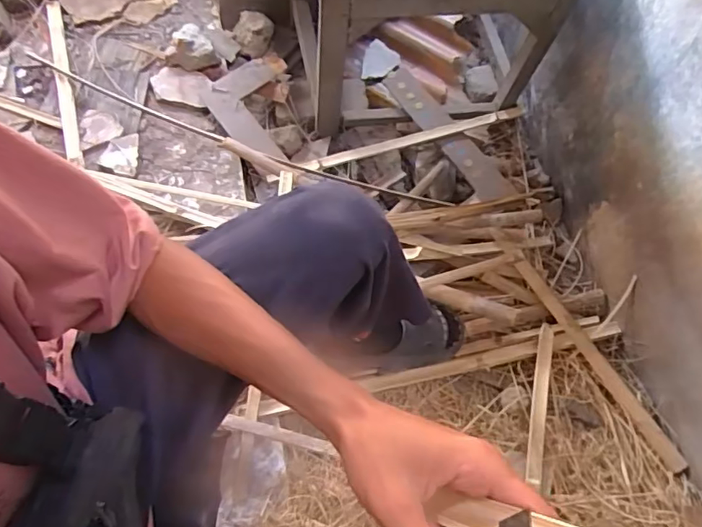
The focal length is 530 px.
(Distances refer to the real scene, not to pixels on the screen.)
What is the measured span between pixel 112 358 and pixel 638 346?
870 mm

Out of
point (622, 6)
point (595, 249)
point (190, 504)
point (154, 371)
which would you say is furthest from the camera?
point (595, 249)

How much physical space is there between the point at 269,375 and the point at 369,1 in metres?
0.650

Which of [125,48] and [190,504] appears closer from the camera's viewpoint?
[190,504]

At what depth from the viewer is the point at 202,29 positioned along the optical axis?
1.219 m

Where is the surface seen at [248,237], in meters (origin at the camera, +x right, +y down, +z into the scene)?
(-0.094, -0.024, 0.484)

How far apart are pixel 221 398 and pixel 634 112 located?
788 mm

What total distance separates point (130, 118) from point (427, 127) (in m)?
0.640

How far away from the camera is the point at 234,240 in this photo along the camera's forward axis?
49.1 cm

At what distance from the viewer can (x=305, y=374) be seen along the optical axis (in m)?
0.369

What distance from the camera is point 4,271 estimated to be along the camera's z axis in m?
0.337

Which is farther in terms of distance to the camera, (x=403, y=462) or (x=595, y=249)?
(x=595, y=249)

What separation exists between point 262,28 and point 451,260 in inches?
27.59

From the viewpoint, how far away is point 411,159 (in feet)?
3.839

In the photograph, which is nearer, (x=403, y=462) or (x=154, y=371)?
(x=403, y=462)

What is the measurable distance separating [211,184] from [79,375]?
623 mm

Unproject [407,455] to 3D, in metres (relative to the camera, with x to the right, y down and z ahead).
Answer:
(0.034, 0.114, 0.315)

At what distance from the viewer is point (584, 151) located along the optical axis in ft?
3.357

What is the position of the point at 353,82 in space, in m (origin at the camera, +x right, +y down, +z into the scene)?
(0.007, -0.409, 1.196)

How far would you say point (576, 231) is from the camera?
1.079 metres

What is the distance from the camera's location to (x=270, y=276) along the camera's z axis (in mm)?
477

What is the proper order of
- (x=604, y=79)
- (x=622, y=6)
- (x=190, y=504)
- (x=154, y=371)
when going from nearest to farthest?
(x=154, y=371)
(x=190, y=504)
(x=622, y=6)
(x=604, y=79)

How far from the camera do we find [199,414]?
53.5 centimetres
